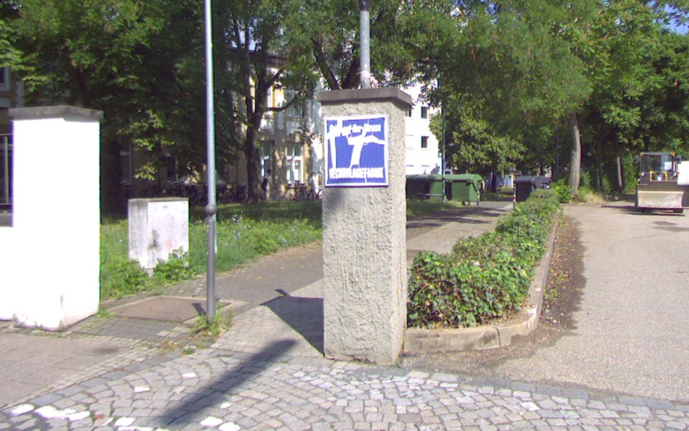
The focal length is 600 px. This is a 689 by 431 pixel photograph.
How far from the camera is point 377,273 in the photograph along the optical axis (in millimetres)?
7762

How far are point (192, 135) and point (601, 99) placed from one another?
24.5 m

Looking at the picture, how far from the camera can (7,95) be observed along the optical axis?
24.0 m

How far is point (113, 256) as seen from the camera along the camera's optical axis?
845 centimetres

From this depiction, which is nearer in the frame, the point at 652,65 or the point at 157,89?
the point at 157,89

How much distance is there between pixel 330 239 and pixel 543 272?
374cm

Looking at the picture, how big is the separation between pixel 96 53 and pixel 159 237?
8784mm

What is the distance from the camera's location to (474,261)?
17.5 ft

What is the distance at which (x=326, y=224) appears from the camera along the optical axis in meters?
4.58

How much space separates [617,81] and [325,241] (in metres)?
32.4

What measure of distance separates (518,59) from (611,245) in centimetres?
457

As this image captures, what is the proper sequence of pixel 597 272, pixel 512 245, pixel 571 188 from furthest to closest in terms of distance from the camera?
1. pixel 571 188
2. pixel 597 272
3. pixel 512 245

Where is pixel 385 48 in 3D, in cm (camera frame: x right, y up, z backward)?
(69, 271, -1006)

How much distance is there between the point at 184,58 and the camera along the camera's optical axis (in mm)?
12445

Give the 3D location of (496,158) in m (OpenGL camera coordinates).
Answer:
(11.26, 4.07, -44.36)

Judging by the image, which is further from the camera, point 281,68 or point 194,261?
point 281,68

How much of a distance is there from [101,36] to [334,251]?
12.5m

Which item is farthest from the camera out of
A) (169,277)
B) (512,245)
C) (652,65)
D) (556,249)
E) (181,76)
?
(652,65)

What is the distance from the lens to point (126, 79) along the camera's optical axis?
13.4m

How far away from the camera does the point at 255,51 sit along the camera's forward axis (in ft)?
41.0

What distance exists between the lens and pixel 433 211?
19.4 meters

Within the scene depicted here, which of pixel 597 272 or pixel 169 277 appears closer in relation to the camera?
pixel 169 277

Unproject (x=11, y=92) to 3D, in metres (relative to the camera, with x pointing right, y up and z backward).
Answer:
(-13.25, 4.75, -24.07)
